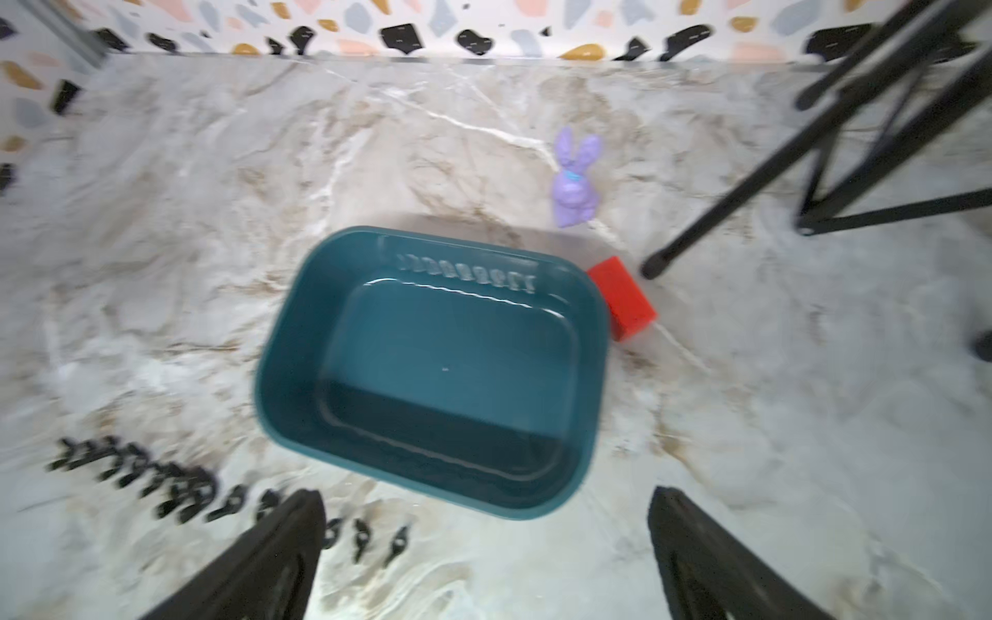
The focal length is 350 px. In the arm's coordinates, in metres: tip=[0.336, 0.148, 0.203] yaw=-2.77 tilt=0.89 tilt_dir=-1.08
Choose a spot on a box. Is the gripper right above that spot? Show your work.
Box: pixel (446, 343)
Where the gripper would land: (523, 485)
Error right in the picture ≈ -0.065 m
Error up in the picture ≈ 0.105 m
Picture right, in the arm's axes = (cos(yaw), sin(yaw)) = (cos(-2.77), sin(-2.77)) = (-0.932, -0.363)
Picture up, in the arm's axes = (-sin(yaw), cos(yaw)) = (0.363, -0.932)
Move = error right × picture right + error up × picture up = -0.065 × (-0.932, -0.363) + 0.105 × (0.363, -0.932) = (0.099, -0.074) m
Goal = tip + move = (0.336, 0.148) + (0.099, -0.074) = (0.435, 0.074) m
Distance to move = √(0.099² + (-0.074)²) = 0.124 m
Lined up (within 0.02 m)? 0.124 ≥ 0.02, so no
